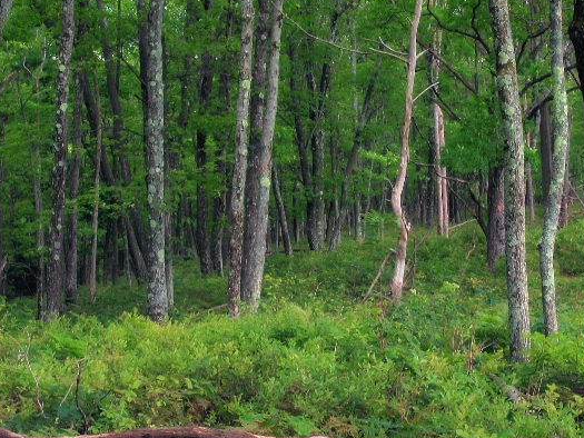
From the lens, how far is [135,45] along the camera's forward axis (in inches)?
976

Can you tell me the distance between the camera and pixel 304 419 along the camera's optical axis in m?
5.75

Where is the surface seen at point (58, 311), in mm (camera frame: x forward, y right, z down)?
(15814, -5317, 2104)

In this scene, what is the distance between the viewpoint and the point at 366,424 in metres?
5.98

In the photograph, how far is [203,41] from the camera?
58.8ft

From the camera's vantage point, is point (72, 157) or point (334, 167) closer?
point (72, 157)

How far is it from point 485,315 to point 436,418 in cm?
441

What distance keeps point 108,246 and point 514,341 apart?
1123 inches

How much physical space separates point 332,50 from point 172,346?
17195 millimetres

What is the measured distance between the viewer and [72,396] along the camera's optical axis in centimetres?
668

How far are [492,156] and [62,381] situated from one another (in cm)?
1131

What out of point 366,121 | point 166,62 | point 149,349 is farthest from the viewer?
point 366,121

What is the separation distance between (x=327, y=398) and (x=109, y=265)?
2895 centimetres

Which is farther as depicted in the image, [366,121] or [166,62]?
[366,121]

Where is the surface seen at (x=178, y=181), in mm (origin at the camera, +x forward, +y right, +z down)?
(21502, -3597, -1215)

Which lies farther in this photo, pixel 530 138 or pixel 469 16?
pixel 530 138

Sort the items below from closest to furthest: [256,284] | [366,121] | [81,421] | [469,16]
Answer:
[81,421] → [256,284] → [469,16] → [366,121]

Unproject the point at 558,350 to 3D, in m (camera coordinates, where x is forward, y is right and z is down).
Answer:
(6.91, 2.84, 1.40)

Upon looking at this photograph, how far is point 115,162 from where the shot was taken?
95.8 ft

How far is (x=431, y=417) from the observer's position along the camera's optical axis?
587cm

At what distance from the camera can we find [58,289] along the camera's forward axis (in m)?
16.0

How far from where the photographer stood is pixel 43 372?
23.9 ft

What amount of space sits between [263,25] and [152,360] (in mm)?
8097
